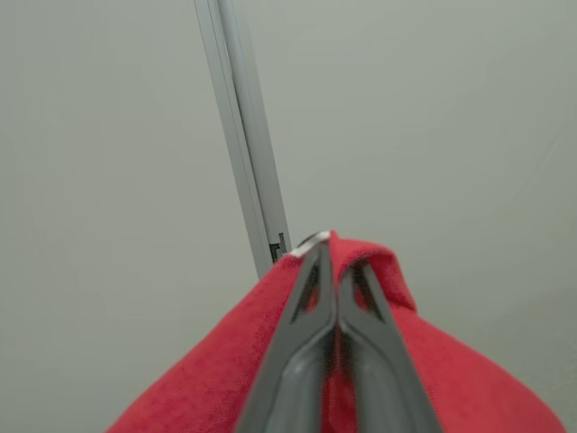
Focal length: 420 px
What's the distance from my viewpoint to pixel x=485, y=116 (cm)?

81.3 centimeters

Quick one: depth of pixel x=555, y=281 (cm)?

99.3 centimeters

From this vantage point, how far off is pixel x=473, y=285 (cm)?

87.7 centimeters

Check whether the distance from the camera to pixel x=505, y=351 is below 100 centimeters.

yes

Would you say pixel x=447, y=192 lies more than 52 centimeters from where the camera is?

yes

